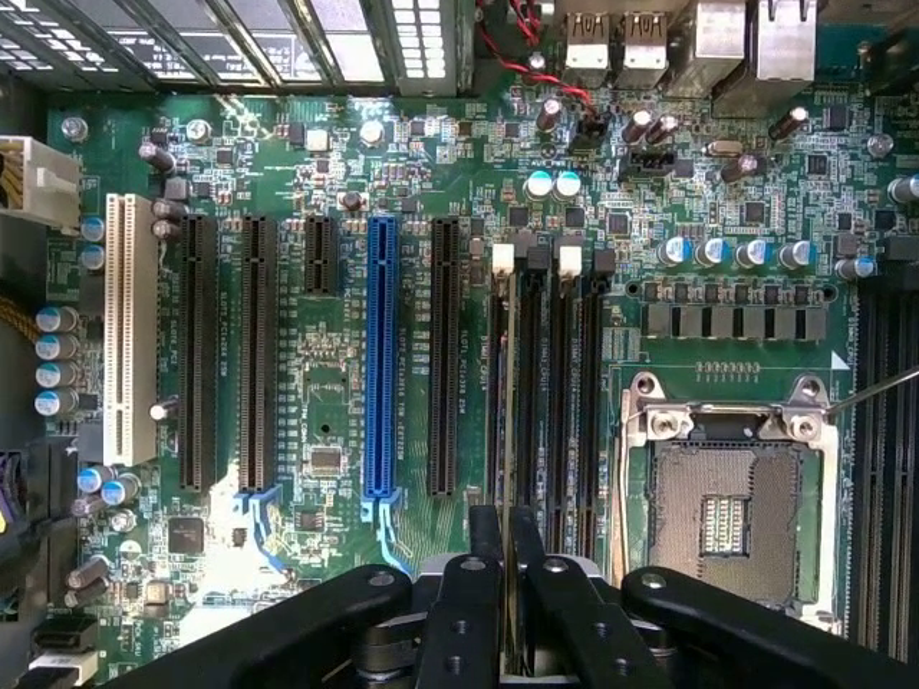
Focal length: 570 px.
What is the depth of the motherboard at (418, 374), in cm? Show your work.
True size ≈ 26.8 cm
Edge pixels: (69, 386), (857, 361)
Apparent size = √((857 - 69)² + (386 - 361)²) = 788 px
Distance = focal length × true size / apparent size = 570 × 26.8 / 788 = 19.4 cm
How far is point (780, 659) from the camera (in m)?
0.082
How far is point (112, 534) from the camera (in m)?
0.192
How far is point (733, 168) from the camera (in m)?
0.183
